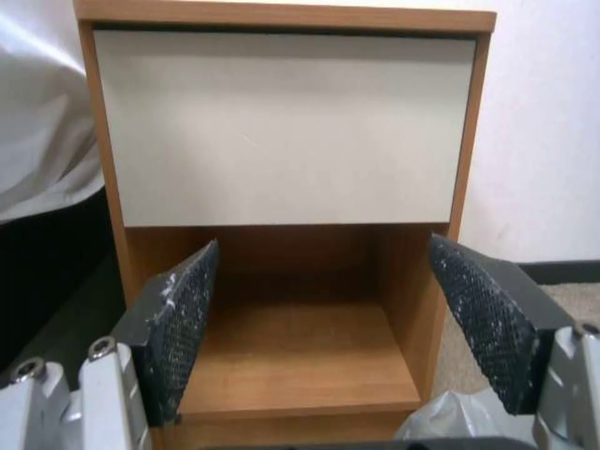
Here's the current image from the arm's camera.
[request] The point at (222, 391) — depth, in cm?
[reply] 45.3
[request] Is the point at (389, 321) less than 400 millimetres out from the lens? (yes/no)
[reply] no
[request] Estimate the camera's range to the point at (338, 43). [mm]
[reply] 295
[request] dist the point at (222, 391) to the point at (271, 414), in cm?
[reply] 8.0
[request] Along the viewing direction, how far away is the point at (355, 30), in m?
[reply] 0.291
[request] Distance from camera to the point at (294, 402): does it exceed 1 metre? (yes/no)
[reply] no
